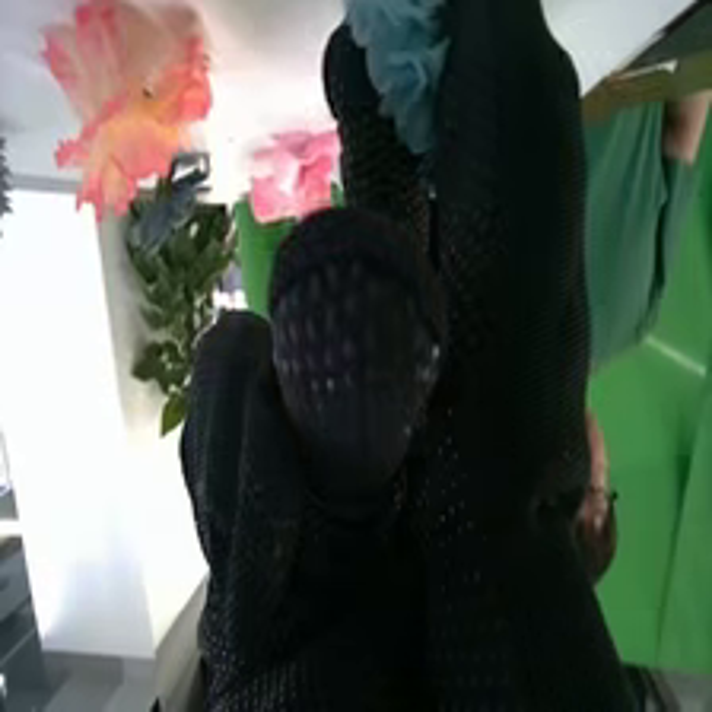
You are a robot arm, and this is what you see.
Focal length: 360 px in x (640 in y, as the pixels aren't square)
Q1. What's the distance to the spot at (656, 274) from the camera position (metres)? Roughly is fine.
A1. roughly 0.77 metres

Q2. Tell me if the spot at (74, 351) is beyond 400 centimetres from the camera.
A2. no

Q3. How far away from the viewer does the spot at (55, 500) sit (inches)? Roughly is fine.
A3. roughly 98 inches

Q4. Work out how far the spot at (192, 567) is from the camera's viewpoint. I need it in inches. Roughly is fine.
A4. roughly 121 inches

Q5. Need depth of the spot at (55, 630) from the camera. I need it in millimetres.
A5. roughly 2609 millimetres

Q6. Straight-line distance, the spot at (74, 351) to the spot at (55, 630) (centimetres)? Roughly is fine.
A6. roughly 122 centimetres

